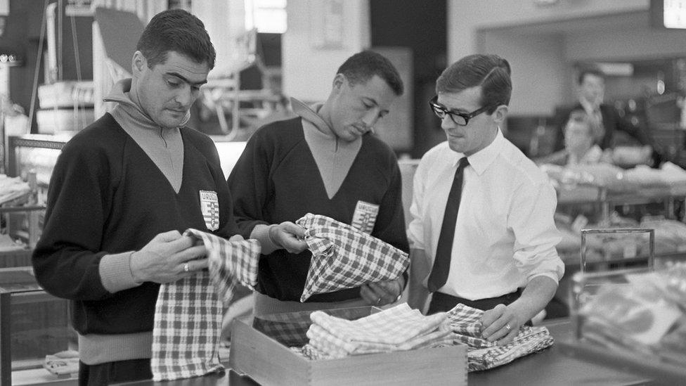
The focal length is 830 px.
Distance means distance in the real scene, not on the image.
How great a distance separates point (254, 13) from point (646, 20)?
17.6 ft

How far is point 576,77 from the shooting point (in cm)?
1209

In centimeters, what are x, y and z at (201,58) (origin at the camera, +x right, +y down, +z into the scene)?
(-37, -35, 217)

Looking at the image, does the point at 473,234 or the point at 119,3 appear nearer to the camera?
the point at 473,234

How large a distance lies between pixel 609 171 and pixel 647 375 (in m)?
3.77

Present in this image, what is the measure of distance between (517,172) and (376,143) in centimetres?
53

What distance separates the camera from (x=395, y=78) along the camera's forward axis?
2748 millimetres

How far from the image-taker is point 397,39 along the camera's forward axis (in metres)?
12.6

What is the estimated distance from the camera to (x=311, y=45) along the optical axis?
756 cm

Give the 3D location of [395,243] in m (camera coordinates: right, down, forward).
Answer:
(0.18, 0.17, 2.81)

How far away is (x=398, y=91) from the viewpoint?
2781mm

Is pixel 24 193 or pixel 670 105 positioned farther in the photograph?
pixel 670 105

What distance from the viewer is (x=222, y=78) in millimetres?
7324

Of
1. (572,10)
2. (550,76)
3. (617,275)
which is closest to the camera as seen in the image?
(617,275)

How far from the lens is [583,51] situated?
39.0ft

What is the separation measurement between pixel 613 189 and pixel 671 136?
221 inches

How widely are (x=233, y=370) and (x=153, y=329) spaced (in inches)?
9.7

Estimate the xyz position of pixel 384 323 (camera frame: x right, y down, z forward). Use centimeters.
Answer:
(10, 32, 202)

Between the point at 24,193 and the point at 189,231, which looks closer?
the point at 189,231

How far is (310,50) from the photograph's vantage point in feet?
24.8

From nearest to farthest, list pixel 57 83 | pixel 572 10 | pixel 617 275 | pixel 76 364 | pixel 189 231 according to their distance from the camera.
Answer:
1. pixel 617 275
2. pixel 189 231
3. pixel 76 364
4. pixel 57 83
5. pixel 572 10

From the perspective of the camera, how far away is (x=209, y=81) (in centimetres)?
701

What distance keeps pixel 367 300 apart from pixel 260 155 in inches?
23.4
